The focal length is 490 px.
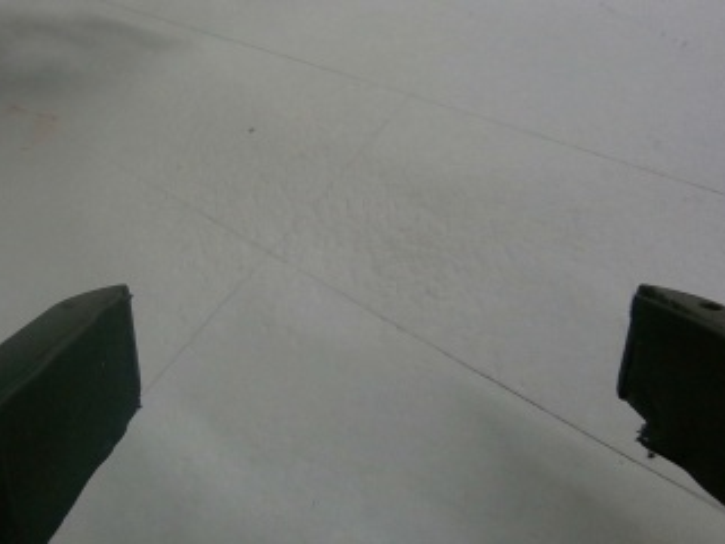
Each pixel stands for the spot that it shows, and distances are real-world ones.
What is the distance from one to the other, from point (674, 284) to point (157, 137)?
0.682 feet

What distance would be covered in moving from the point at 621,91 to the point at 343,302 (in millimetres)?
136

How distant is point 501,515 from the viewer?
123mm

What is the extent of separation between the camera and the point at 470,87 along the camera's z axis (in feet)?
0.682

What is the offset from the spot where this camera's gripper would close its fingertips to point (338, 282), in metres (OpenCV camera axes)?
(-0.010, -0.003, 0.052)

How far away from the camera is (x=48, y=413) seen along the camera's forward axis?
0.205ft

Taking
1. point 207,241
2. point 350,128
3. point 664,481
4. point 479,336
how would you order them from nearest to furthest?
point 664,481 < point 479,336 < point 207,241 < point 350,128

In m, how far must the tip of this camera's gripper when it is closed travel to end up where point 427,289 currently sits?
0.050

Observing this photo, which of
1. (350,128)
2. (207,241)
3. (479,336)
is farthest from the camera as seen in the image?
(350,128)

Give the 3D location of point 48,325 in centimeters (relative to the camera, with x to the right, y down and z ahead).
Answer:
(-4.7, 0.8, 7.1)

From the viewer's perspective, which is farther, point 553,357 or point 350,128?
point 350,128

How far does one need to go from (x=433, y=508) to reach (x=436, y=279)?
68 mm

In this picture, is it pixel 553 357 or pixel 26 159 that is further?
pixel 26 159

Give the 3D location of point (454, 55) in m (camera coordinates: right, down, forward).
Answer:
(0.040, -0.096, 0.220)

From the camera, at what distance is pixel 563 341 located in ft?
0.475

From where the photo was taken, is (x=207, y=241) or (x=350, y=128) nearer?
(x=207, y=241)

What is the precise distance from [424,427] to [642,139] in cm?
13.0

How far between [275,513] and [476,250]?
0.100 m

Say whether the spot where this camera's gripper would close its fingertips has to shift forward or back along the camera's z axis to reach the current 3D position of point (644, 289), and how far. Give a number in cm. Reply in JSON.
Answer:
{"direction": "back", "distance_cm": 2.4}

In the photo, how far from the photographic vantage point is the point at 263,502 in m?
0.131

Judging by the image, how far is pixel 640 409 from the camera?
0.091 m

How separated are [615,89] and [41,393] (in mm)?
212

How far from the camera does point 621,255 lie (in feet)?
0.515

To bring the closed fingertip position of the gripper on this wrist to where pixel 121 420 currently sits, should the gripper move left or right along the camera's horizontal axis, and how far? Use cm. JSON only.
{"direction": "left", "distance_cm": 4.3}

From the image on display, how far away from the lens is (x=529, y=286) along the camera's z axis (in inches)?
6.12

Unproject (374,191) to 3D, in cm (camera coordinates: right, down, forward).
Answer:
(0.4, -3.0, 18.4)

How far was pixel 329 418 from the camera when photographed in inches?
5.55
